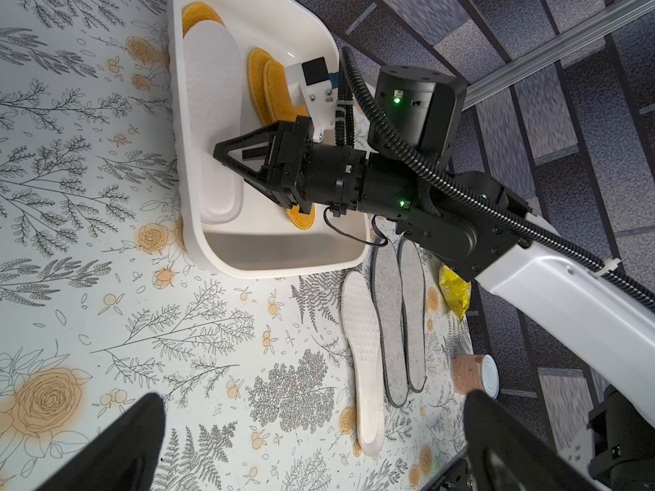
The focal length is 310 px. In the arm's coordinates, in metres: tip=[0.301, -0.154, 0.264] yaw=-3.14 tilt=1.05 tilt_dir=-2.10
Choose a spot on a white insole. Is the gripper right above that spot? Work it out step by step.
White insole: at (214, 115)
Going straight down, the gripper lands at: (123, 376)
Gap right in the image: about 0.031 m
Gap up in the image: about 0.251 m
Image right, in the arm's axes = (cos(yaw), sin(yaw)) = (cos(-3.14), sin(-3.14)) = (-1.000, -0.002)
Image up, in the arm's axes = (-sin(yaw), cos(yaw)) = (0.002, -1.000)
Move = gap right * image right + gap up * image up = 0.031 * (-1.000, -0.002) + 0.251 * (0.002, -1.000) = (-0.030, -0.251) m
Target = tip + move = (0.301, -0.154) + (-0.030, -0.251) = (0.271, -0.405) m
Length of the move = sqrt((-0.030)^2 + (-0.251)^2) = 0.253 m
Lined up (within 0.02 m)? 0.253 >= 0.02, so no
